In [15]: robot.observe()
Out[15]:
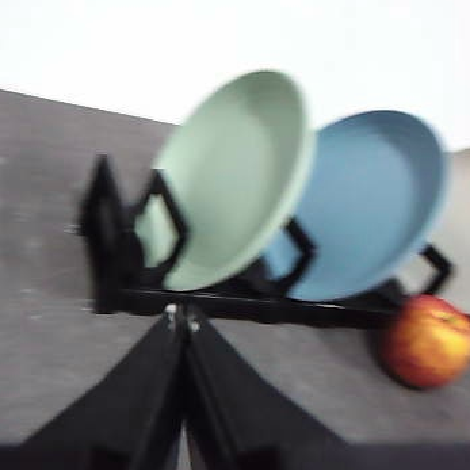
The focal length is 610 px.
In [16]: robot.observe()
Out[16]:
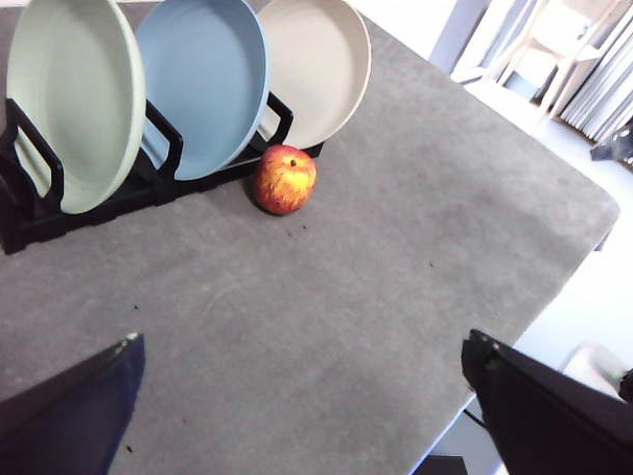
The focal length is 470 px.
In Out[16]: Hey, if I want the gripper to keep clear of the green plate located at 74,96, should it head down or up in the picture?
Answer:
down
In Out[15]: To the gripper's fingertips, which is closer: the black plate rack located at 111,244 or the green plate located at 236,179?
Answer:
black plate rack
